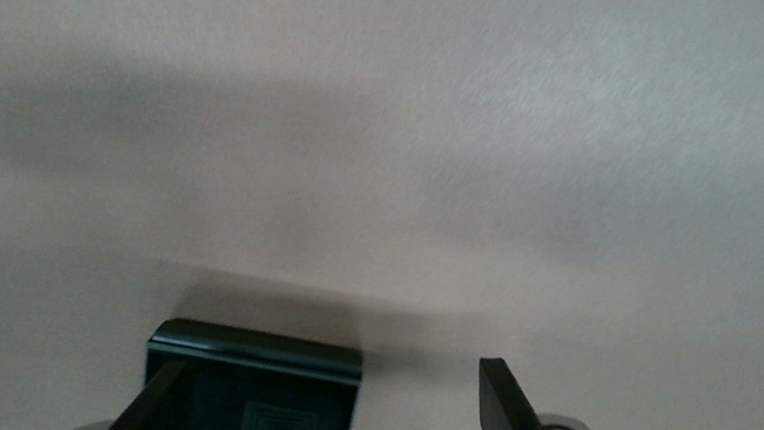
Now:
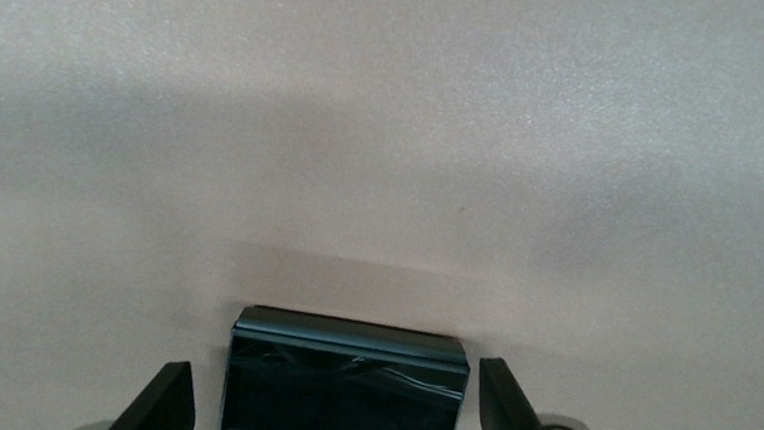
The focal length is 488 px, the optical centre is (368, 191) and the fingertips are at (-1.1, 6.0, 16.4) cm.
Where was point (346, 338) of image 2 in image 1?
[254, 350]
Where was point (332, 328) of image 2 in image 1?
[245, 341]
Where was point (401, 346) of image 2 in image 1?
[302, 357]
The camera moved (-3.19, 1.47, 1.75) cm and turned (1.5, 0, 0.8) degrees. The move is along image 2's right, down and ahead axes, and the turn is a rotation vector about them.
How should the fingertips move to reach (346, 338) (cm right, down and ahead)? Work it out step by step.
Match in image 1: (254, 350)
Lens distortion: small
With the camera's turn undone = (254, 350) rotated by (-1.5, 0, -0.8) degrees = (255, 366)
Shift in x = 255 - 346 = -91 px
Pixels from centre = 255 - 368 = -113 px
Depth = (focal length * move right - pixels from centre * move ahead) / shift = (488 * (-3.19) - (-113) * 1.75) / (-91) = (-1556.72 - (-197.75)) / (-91) = -1358.97 / (-91) = 14.9 cm
Right of the camera = (x - centre x) * depth / focal length = (346 - 368) * 14.9 / 488 = -0.7 cm
Down from the camera = (y - centre y) * depth / focal length = (338 - 191) * 14.9 / 488 = 4.5 cm
Offset = (right, down, depth) - fingertips = (-0.7, 4.5, 14.9) - (-1.1, 6.0, 16.4) = (0.4, -1.5, -1.5) cm
Between the fingers? maybe
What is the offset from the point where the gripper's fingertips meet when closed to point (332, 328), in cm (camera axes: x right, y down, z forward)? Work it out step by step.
Match in image 1: (245, 341)
Lens distortion: small
With the camera's turn undone = (245, 341) rotated by (-1.5, 0, -0.8) degrees = (246, 357)
Shift in x = 246 - 332 = -86 px
Pixels from centre = 246 - 368 = -122 px
Depth = (focal length * move right - pixels from centre * move ahead) / shift = (488 * (-3.19) - (-122) * 1.75) / (-86) = (-1556.72 - (-213.5)) / (-86) = -1343.22 / (-86) = 15.6 cm
Right of the camera = (x - centre x) * depth / focal length = (332 - 368) * 15.6 / 488 = -1.2 cm
Down from the camera = (y - centre y) * depth / focal length = (328 - 191) * 15.6 / 488 = 4.4 cm
Offset = (right, down, depth) - fingertips = (-1.2, 4.4, 15.6) - (-1.1, 6.0, 16.4) = (-0.1, -1.6, -0.8) cm
Between the fingers? maybe
